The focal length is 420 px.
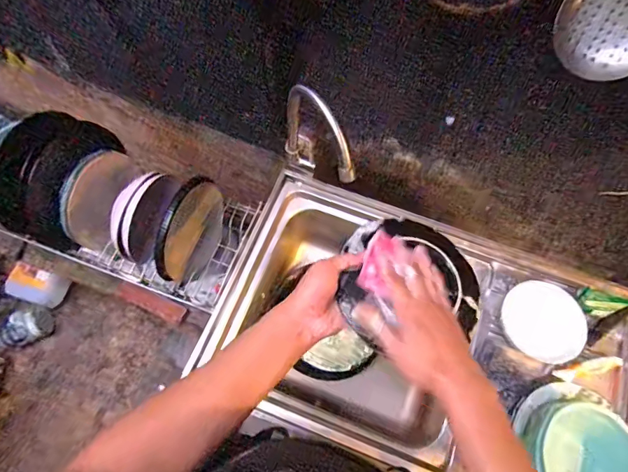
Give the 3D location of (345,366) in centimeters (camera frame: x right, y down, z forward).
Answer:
(6.8, 27.9, 89.6)

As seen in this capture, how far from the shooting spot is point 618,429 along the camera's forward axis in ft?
2.070

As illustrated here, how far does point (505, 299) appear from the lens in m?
0.772

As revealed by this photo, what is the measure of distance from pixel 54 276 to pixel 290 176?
1.055 metres

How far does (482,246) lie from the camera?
2.762 ft

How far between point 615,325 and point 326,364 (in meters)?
0.564

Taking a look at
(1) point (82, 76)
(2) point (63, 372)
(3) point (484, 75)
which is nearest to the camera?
(3) point (484, 75)

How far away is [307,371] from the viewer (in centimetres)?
91.0

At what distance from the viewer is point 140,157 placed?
127.2cm

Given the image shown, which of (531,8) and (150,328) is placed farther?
(150,328)

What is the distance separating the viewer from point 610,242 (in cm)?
78.9

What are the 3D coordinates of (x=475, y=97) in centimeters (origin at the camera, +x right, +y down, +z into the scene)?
(30.9, -26.5, 80.3)

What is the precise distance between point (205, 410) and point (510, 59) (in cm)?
75.5

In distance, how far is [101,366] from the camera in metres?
1.444

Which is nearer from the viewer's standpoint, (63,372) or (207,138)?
(207,138)

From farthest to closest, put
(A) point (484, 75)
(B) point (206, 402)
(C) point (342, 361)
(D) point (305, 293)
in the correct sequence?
1. (C) point (342, 361)
2. (A) point (484, 75)
3. (D) point (305, 293)
4. (B) point (206, 402)

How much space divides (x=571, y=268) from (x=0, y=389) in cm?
171.2

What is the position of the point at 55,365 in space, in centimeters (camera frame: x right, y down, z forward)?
(-89.2, 44.6, 144.4)

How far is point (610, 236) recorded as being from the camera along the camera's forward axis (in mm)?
780

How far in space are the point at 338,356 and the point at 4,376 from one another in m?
1.193

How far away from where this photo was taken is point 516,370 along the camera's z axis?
744mm

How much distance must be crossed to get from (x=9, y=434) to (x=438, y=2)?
1679mm
